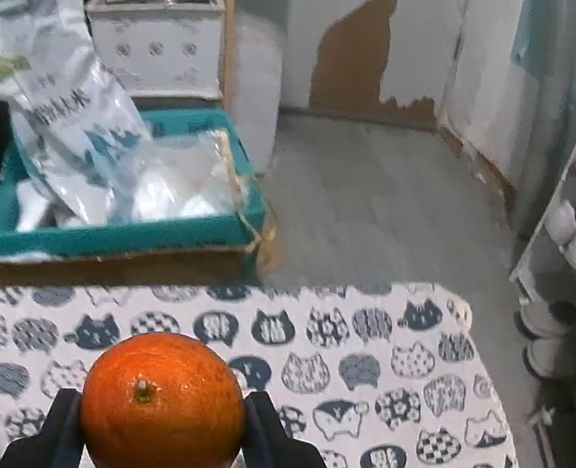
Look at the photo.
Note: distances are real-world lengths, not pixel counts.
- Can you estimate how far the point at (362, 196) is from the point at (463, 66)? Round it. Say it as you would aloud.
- thirty-two inches
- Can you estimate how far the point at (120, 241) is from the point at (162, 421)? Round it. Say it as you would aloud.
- eighteen inches
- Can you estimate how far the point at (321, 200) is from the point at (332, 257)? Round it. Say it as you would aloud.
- nine inches
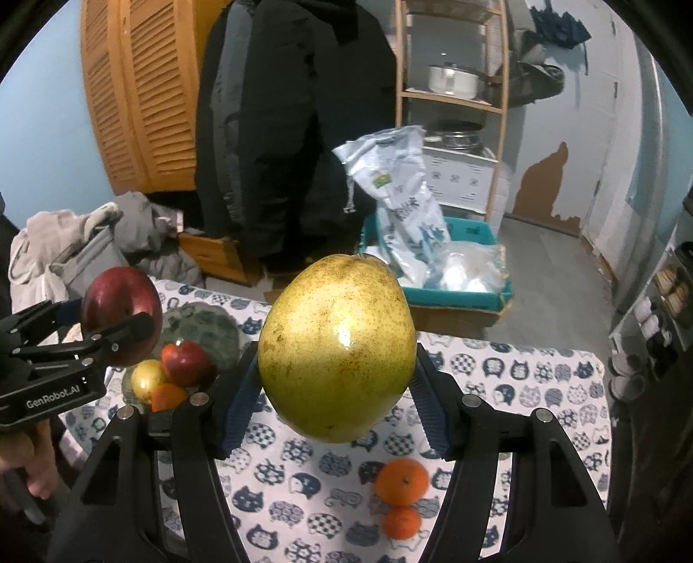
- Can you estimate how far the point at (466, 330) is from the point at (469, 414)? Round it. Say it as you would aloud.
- twenty-three inches
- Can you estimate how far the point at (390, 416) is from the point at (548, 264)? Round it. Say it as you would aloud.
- fifty-two inches
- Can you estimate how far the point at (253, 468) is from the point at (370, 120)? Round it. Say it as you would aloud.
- twenty-eight inches
